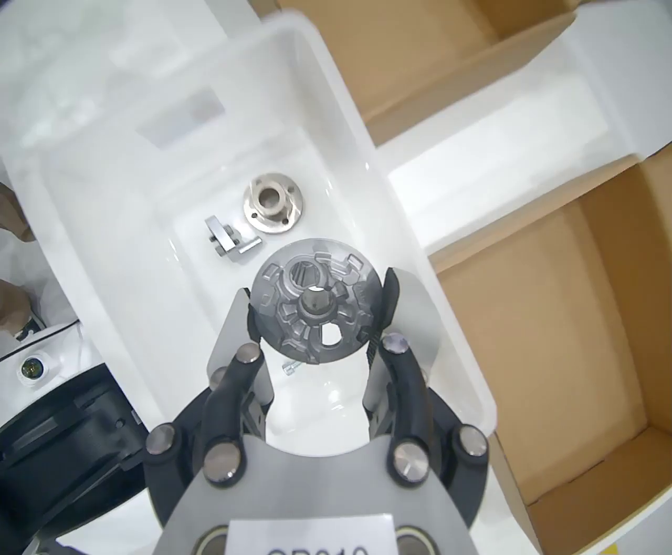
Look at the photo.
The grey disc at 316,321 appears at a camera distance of 11cm.
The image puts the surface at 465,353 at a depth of 17cm.
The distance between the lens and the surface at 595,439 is 26cm.
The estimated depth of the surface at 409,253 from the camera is 16cm.
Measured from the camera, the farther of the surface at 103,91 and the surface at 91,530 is the surface at 91,530.
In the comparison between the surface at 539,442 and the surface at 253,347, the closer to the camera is the surface at 253,347.
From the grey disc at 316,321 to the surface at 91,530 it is 83cm.
